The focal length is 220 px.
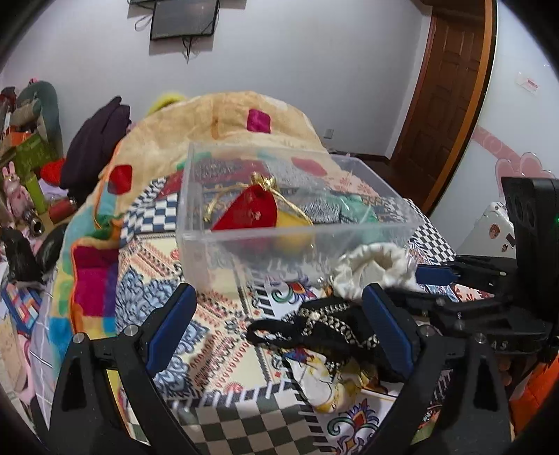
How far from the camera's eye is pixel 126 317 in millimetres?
139

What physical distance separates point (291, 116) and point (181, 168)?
46.8 centimetres

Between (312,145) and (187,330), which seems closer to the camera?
(187,330)

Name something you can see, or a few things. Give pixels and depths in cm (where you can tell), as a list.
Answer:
- yellow patchwork blanket (224, 119): 60.2 cm
- clear plastic box (367, 231)
- wooden door (451, 91)
- chain (347, 332)
- white drawstring pouch (370, 270): 16.8 cm

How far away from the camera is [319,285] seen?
0.214m

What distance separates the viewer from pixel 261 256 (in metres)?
0.165

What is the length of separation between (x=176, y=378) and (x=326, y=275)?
0.178 metres

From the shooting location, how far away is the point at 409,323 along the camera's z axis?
70mm

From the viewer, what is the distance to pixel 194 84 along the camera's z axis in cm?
110.9

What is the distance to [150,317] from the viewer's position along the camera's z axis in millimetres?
73

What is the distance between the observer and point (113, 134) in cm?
51.2

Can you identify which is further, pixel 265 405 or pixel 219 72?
pixel 219 72

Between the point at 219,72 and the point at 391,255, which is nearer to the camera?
the point at 391,255

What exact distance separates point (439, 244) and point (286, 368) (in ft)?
1.193

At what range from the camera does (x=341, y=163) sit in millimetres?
320

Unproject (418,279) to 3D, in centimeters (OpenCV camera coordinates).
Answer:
(12.9, 5.0, 16.5)

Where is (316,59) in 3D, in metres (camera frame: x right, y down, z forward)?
(0.274, -1.243, 1.231)

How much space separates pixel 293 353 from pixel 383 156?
2524mm
